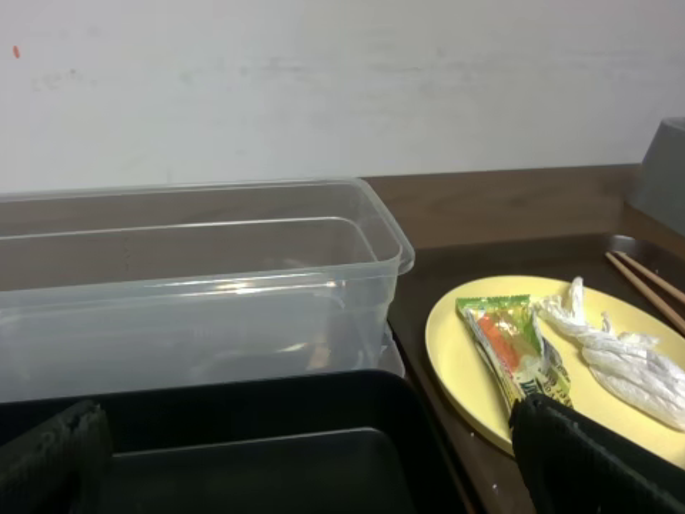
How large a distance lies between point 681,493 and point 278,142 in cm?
55.9

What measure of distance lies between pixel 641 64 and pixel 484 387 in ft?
1.840

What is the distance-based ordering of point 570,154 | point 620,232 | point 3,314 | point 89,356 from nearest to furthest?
point 3,314, point 89,356, point 620,232, point 570,154

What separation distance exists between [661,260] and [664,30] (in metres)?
0.355

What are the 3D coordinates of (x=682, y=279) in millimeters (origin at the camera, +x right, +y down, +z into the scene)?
(307, 20, 441)

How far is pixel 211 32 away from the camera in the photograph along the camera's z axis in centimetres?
49.8

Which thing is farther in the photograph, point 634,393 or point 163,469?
point 634,393

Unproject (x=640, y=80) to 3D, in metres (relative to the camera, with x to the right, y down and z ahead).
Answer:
(0.399, -0.238, 0.652)

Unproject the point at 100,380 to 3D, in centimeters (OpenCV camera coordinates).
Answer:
(-14.0, 7.2, 25.7)

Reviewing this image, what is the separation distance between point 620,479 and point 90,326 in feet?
0.794

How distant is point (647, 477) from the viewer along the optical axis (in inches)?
2.50

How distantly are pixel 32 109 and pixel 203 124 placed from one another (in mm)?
189

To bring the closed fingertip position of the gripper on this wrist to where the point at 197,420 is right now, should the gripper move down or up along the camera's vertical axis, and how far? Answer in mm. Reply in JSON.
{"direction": "down", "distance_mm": 59}

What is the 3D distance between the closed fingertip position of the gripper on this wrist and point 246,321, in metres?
0.166

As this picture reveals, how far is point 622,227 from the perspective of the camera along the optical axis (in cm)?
54.1

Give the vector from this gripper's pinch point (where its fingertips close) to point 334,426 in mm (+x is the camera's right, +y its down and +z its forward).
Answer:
(3, 67, 183)

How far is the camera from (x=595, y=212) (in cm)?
57.1

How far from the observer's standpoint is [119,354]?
0.823ft

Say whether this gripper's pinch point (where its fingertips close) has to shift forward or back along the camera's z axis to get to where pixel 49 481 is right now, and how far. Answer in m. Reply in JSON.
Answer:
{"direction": "back", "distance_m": 0.021}

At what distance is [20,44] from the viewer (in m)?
0.459

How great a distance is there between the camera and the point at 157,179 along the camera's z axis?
1.851 feet

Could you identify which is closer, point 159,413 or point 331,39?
point 159,413

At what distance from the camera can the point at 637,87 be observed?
0.658 m

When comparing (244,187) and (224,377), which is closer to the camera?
(224,377)

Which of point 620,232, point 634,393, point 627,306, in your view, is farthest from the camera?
point 620,232

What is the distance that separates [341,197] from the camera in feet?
1.174
